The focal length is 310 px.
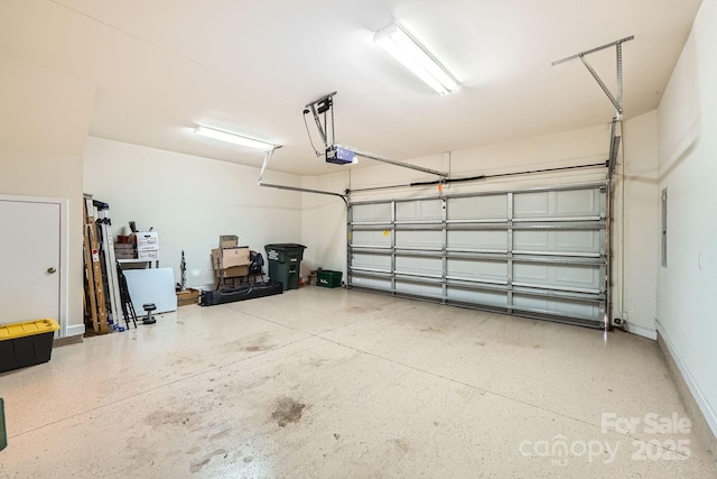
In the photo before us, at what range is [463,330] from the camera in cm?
417

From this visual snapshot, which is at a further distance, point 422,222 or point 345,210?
point 345,210

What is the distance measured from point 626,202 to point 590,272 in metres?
1.01

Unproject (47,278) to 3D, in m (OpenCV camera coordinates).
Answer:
(-3.49, 0.44, 3.49)

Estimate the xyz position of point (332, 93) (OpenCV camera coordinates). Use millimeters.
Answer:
(-283, -1567, 3342)

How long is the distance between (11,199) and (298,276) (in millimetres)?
4660

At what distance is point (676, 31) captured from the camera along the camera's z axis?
2303mm

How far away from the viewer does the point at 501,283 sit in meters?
5.08

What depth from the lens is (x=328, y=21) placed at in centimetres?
222

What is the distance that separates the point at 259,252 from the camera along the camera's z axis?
6.98 meters

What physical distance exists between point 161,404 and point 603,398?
11.0 ft

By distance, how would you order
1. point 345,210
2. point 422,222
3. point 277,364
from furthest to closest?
1. point 345,210
2. point 422,222
3. point 277,364

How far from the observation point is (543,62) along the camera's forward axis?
274cm

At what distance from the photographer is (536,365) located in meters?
3.04

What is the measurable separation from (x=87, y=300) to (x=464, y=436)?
4.76 meters

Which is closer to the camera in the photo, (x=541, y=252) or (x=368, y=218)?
(x=541, y=252)

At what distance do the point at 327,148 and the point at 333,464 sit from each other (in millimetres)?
3017

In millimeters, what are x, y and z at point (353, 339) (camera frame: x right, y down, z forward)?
(-61, 1215, 3785)

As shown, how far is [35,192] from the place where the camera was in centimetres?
343

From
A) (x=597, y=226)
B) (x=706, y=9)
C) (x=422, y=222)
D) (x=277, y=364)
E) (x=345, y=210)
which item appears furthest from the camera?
(x=345, y=210)

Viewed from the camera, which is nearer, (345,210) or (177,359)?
(177,359)

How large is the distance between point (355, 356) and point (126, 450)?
77.1 inches

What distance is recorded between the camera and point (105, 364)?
120 inches
